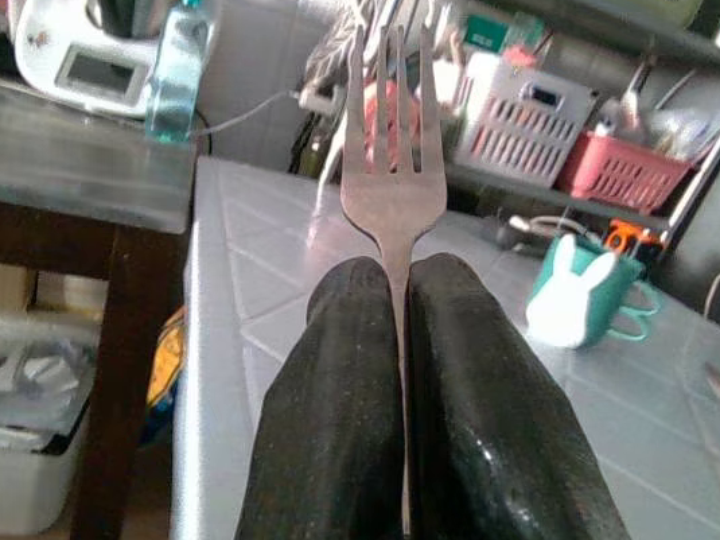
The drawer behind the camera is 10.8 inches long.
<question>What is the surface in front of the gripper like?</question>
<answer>It is a grey tiled countertop.</answer>
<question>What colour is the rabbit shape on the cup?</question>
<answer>White</answer>
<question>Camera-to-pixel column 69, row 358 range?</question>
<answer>Estimated at 981 millimeters.</answer>
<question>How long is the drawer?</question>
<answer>10.8 inches</answer>
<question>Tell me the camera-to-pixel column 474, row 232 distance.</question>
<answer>Depth: 883 millimeters.</answer>
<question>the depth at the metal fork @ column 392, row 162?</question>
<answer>Estimated at 128 millimeters.</answer>
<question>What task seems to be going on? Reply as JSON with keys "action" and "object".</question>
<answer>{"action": "holding", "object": "fork"}</answer>
